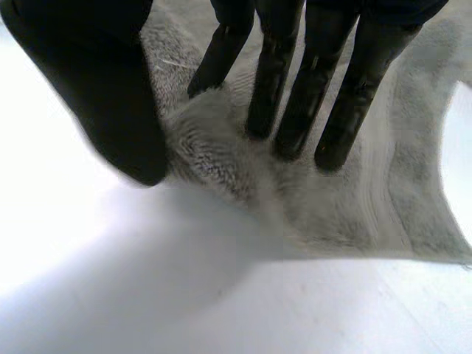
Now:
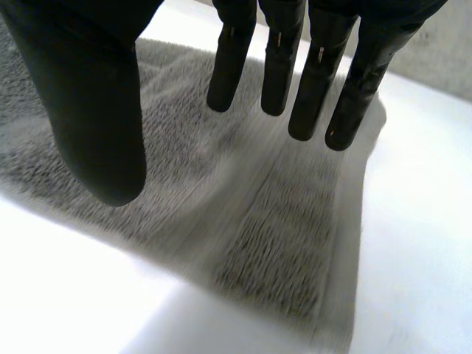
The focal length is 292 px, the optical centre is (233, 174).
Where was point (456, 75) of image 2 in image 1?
out of view
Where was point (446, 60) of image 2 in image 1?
out of view
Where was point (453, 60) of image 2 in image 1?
out of view
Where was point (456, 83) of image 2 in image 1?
out of view
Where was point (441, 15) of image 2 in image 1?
out of view
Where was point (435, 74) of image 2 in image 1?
out of view
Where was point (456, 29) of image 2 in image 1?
out of view
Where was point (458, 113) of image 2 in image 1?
out of view
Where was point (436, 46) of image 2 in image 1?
out of view
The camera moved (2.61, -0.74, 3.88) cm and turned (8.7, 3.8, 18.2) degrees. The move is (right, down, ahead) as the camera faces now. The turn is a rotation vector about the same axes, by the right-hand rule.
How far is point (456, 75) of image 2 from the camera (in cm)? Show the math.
Match in image 1: out of view, so can't triangulate
Depth by eye ≈ 51.7 cm
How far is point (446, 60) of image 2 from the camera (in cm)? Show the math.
Match in image 1: out of view, so can't triangulate
Depth by eye ≈ 51.6 cm
